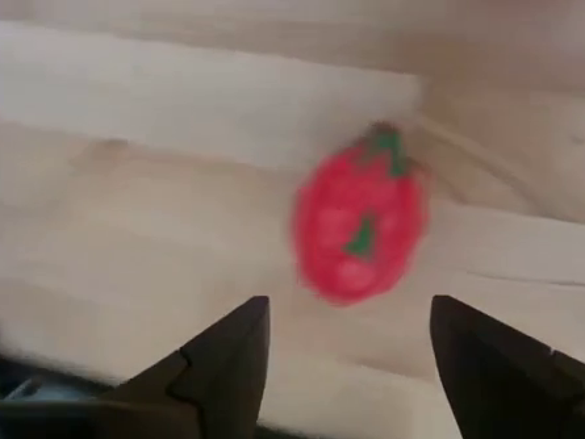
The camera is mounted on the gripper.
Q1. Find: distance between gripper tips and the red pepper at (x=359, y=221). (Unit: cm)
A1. 3.8

